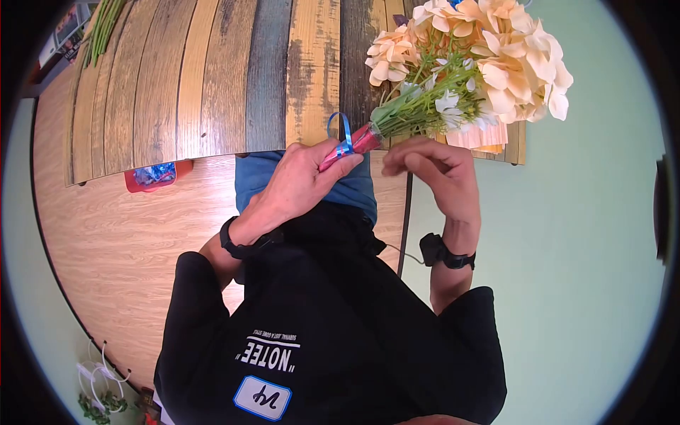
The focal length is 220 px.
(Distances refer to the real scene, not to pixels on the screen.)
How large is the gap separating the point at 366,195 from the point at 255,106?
0.36m

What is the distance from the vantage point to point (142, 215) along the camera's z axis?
79.7 cm

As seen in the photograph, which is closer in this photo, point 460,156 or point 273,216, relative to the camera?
point 460,156

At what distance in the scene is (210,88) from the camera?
0.765ft

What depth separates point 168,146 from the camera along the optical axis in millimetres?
234

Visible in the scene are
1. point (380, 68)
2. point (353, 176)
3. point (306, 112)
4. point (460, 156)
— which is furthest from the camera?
point (353, 176)

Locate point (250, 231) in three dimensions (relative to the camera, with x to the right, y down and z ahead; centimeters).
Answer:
(-11.2, 2.7, 26.1)

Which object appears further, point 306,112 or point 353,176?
point 353,176

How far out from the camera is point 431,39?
20.0cm

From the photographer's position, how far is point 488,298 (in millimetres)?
273

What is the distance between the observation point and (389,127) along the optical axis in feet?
0.72

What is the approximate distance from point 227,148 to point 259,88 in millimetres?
95

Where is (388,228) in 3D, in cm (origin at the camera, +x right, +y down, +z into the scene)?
(30.3, 11.2, 129.7)

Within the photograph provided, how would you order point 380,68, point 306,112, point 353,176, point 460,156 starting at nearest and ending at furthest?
point 460,156 → point 380,68 → point 306,112 → point 353,176

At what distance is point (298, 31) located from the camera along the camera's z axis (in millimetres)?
245

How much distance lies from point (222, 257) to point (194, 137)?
0.18 m

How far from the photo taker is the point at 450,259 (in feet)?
1.03

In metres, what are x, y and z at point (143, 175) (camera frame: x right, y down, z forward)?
(-0.871, -0.154, 0.677)

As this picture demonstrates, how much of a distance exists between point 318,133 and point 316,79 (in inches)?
3.29

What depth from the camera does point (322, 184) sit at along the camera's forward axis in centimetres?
25.0

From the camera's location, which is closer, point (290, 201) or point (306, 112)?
point (290, 201)

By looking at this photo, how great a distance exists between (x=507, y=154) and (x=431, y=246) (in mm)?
401

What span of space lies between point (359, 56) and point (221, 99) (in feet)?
0.72
